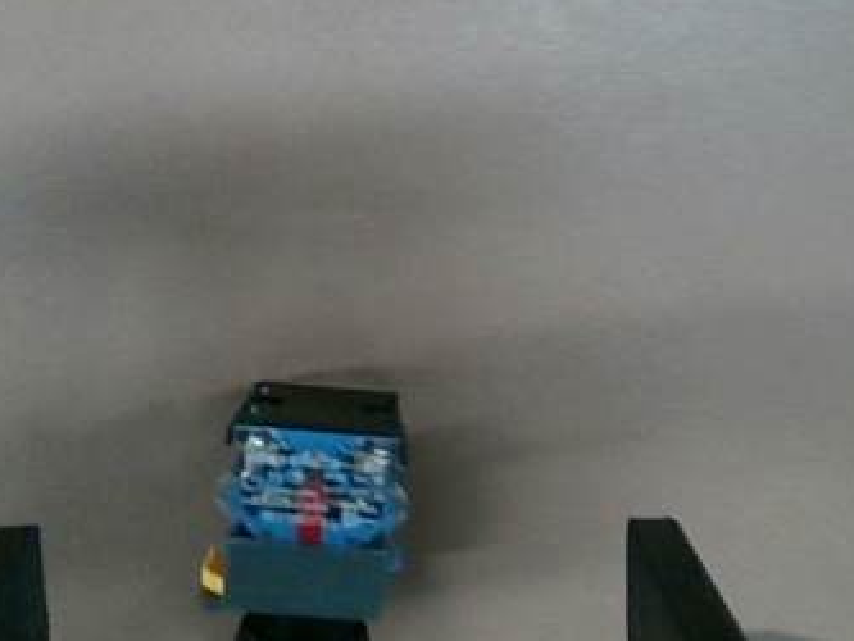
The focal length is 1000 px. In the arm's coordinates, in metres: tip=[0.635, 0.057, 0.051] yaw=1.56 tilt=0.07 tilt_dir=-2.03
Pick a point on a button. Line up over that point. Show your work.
Button: pixel (314, 511)
Where the gripper would land: (354, 464)
Gap right in the picture ≈ -0.008 m
Gap up in the picture ≈ -0.009 m
Picture right, in the arm's axes = (cos(yaw), sin(yaw)) = (cos(1.56), sin(1.56)) = (0.011, 1.000)
Picture up, in the arm's axes = (-sin(yaw), cos(yaw)) = (-1.000, 0.011)
Move = gap right · picture right + gap up · picture up = -0.008 · (0.011, 1.000) + (-0.009) · (-1.000, 0.011) = (0.009, -0.008) m
Target = tip + move = (0.635, 0.057) + (0.009, -0.008) = (0.644, 0.049) m
Length of the move = √(0.009² + (-0.008)²) = 0.012 m
Lined up to begin with (within 0.02 m)? 0.012 < 0.02, so yes
